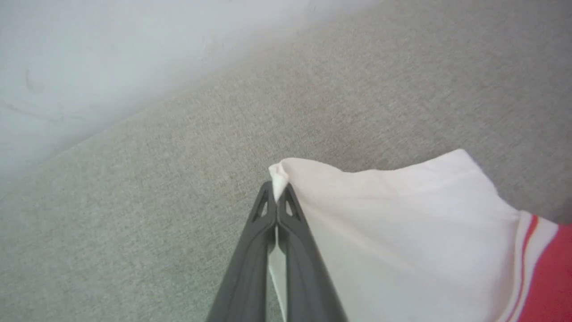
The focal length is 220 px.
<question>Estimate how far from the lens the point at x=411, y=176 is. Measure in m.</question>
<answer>0.137 m</answer>
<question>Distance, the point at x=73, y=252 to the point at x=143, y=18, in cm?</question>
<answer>21.8 cm</answer>
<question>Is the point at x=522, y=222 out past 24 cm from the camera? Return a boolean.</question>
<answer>False</answer>
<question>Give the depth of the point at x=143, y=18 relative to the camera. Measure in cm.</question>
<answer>21.8 cm</answer>
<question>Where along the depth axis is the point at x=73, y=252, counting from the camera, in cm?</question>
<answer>13.7 cm</answer>
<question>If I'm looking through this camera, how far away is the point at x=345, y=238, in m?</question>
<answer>0.124 m</answer>
